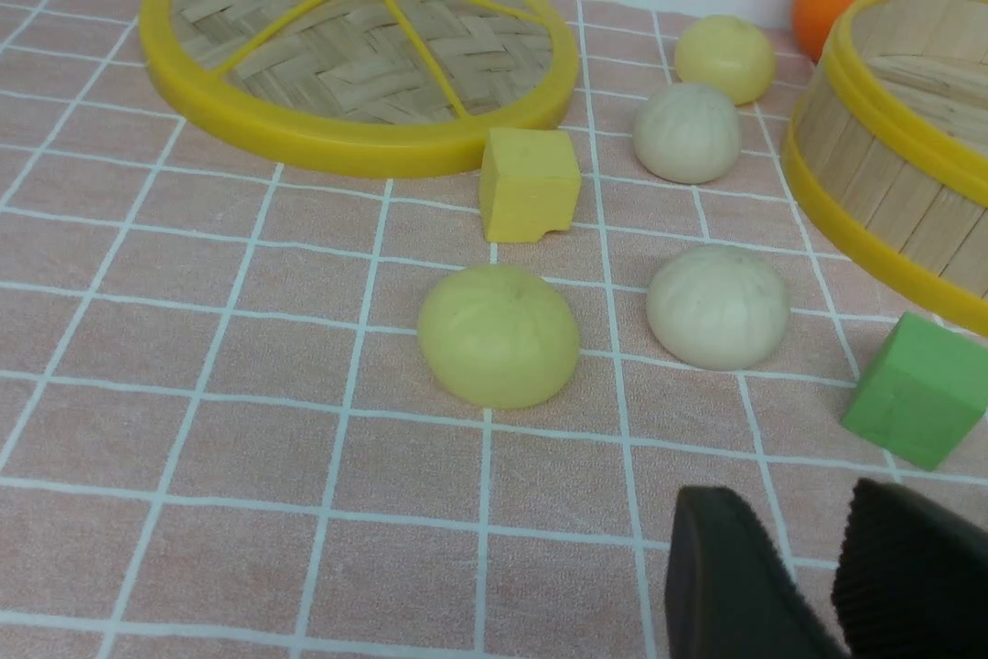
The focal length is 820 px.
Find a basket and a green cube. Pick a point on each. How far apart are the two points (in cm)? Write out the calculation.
Basket: pixel (920, 143), depth ≈ 34.3 cm
Green cube: pixel (928, 378), depth ≈ 28.3 cm
Gap across the image ≈ 9.9 cm
Depth gap = 34.3 − 28.3 = 6.0 cm
Straight-line distance = √(gap across the image² + depth gap²) = √(9.9² + 6.0²) = 11.6 cm
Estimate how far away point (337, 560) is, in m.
0.24
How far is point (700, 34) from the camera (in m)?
0.46
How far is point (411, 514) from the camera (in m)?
0.25
